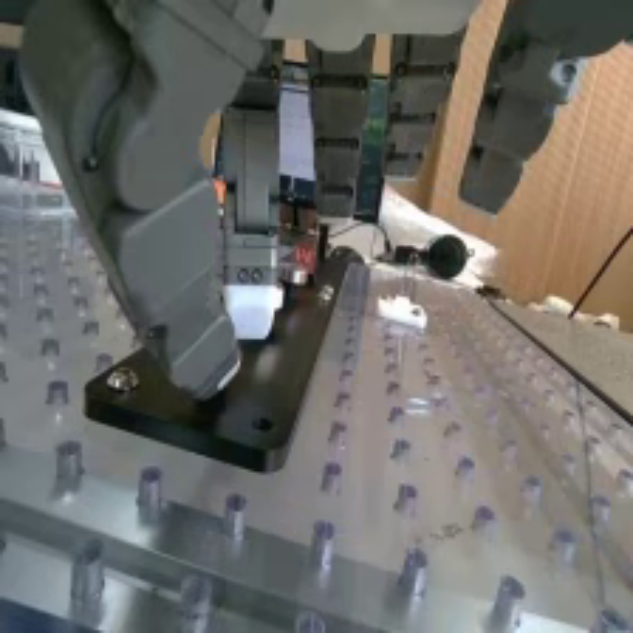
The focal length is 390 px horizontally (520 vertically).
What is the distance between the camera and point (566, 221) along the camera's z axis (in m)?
2.60

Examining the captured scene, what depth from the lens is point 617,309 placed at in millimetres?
2691

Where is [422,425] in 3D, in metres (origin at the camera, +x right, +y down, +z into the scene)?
(0.044, 0.036, 0.169)

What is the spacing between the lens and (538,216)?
2.56m

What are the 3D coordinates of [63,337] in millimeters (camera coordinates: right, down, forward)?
(-115, 8, 172)

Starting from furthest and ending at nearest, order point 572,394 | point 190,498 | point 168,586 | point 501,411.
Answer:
point 572,394
point 501,411
point 190,498
point 168,586

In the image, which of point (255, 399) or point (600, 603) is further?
point (255, 399)

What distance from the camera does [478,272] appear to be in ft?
4.04

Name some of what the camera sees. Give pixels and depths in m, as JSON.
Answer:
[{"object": "black bar", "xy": [278, 402], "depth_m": 0.144}]

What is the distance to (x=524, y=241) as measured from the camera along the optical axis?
258.6 centimetres

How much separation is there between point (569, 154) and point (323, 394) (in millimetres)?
2967

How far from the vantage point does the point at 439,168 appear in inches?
99.83

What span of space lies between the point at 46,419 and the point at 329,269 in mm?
300

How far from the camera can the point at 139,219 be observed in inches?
2.70

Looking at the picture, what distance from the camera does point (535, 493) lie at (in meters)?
0.14

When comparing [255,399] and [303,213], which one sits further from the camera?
[303,213]

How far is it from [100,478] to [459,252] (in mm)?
1087

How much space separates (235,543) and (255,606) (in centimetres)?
1.4
